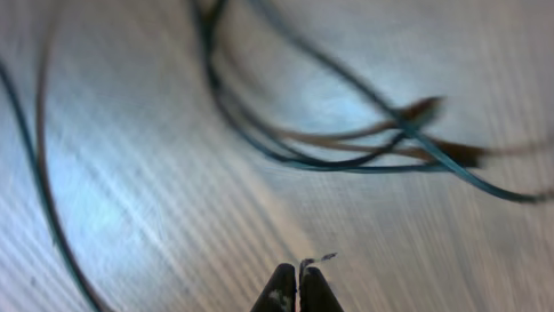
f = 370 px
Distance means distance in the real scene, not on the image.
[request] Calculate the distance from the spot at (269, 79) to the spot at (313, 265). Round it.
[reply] 12 cm
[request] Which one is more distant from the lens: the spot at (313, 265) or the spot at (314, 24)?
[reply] The spot at (313, 265)
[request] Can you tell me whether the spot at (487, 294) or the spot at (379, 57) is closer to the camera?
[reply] The spot at (379, 57)
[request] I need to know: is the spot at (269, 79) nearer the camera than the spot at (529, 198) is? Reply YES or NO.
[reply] YES
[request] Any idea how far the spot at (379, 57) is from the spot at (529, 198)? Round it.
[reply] 14 cm
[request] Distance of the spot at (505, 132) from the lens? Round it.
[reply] 22 cm
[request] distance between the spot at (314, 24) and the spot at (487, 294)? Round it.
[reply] 23 cm
